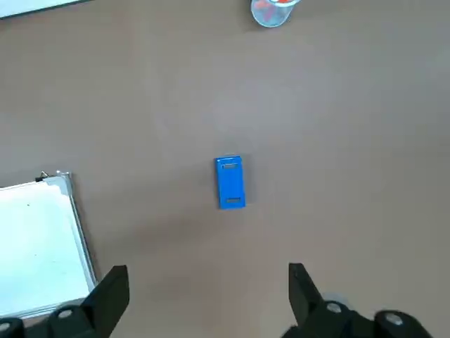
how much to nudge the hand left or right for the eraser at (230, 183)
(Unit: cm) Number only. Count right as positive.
+1.6
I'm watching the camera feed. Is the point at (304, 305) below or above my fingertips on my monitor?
below
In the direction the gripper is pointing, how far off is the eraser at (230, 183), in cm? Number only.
40.0
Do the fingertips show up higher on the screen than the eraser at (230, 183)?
no
